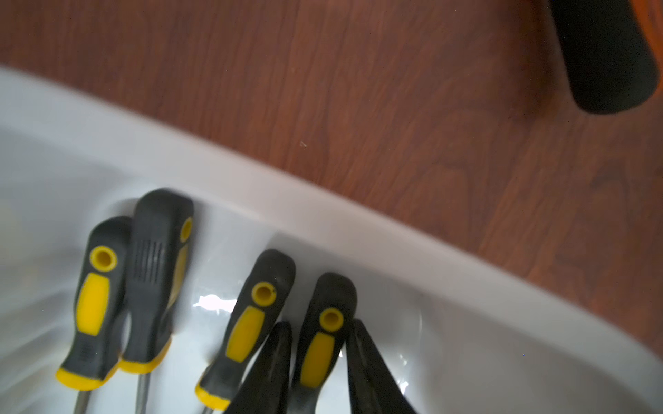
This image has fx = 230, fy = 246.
Need to know how long the black-and-yellow rubber handle at pixel (88, 367) is before moving on. In cm, please.
6.0
